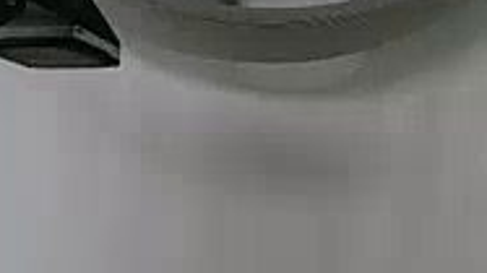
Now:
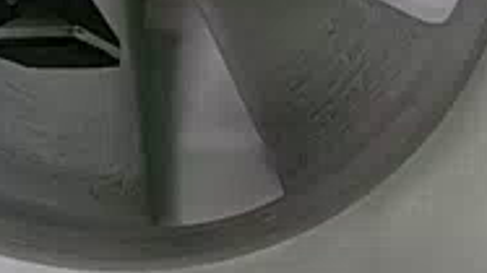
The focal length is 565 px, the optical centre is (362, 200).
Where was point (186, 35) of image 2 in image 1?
out of view
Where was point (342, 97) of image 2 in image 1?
out of view
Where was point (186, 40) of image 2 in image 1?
out of view
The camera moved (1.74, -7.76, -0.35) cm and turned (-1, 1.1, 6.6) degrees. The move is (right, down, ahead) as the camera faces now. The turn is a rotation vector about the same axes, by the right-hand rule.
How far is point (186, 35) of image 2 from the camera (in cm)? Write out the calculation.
In image 1: out of view, so can't triangulate
Estimated depth ≈ 23.9 cm
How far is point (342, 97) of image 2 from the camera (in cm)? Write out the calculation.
In image 1: out of view, so can't triangulate
Estimated depth ≈ 23.2 cm
